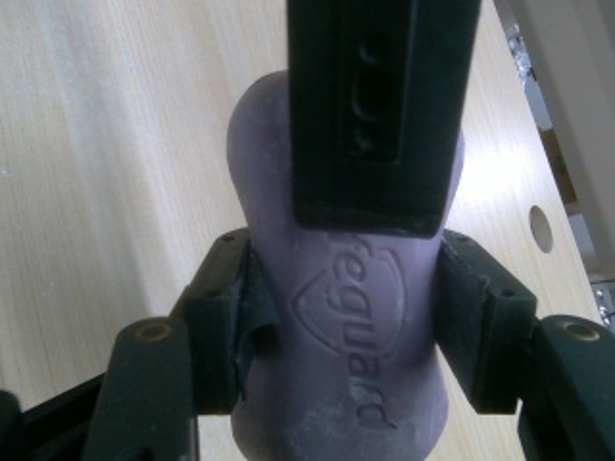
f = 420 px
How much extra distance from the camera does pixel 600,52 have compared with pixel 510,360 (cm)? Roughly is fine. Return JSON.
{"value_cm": 94}
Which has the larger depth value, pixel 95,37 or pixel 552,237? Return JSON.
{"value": "pixel 552,237"}
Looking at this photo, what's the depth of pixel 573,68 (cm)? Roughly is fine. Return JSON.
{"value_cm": 106}
